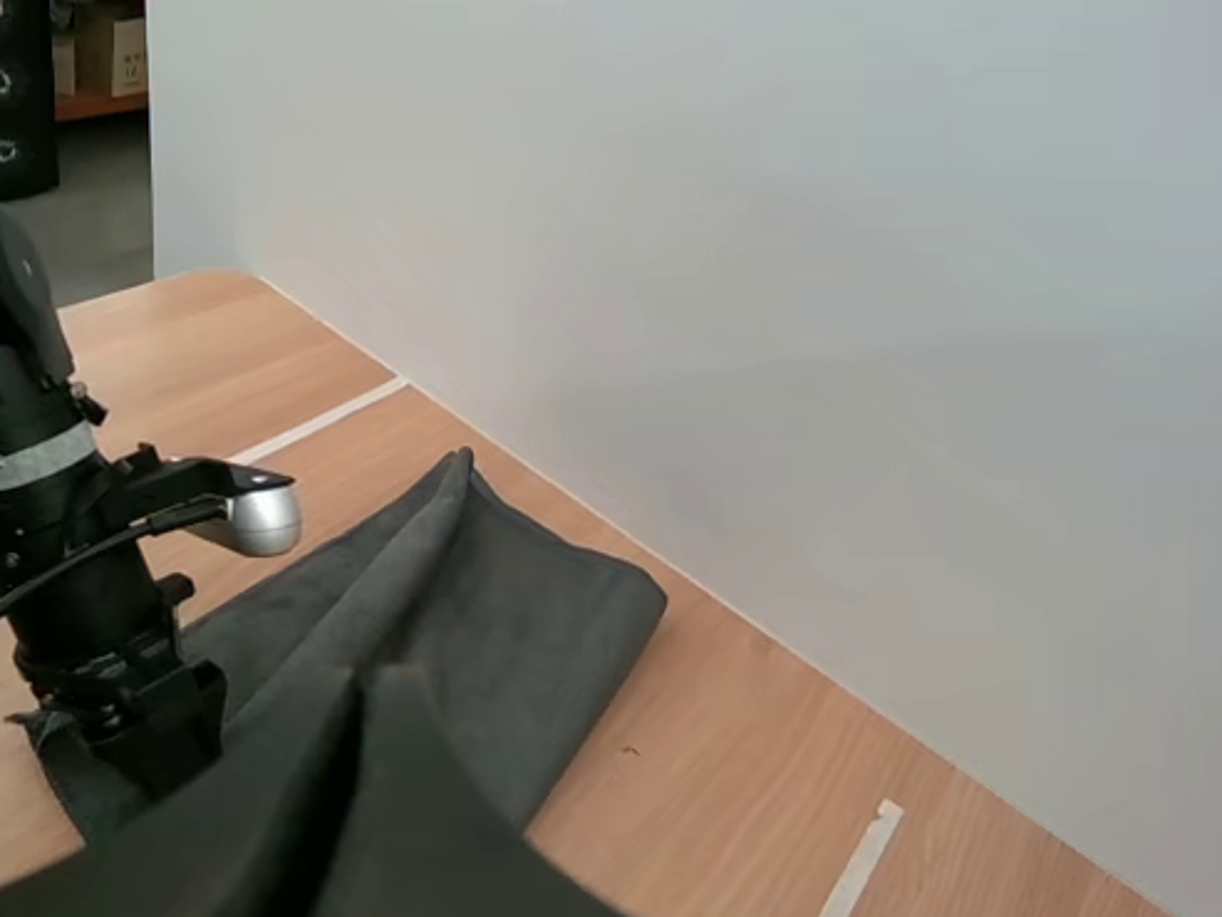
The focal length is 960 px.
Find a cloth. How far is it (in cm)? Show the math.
Location: (524, 625)
Endpoints: (296, 565), (572, 754)
Apparent size = sqrt((572 - 296)^2 + (754 - 565)^2) = 335 px
Actual size ≈ 19.8 cm
Depth = focal length * actual size / apparent size = 960 * 19.8 / 335 = 56.7 cm
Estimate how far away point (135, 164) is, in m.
2.53
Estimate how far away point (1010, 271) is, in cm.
45.4
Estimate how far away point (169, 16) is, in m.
0.78
